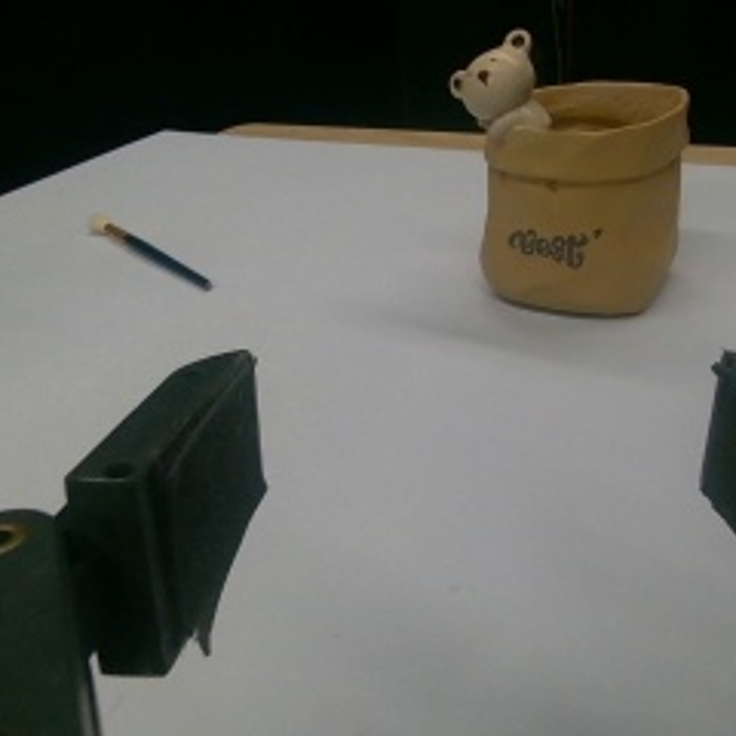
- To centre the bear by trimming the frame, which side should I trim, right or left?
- Left
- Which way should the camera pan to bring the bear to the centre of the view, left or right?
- Right
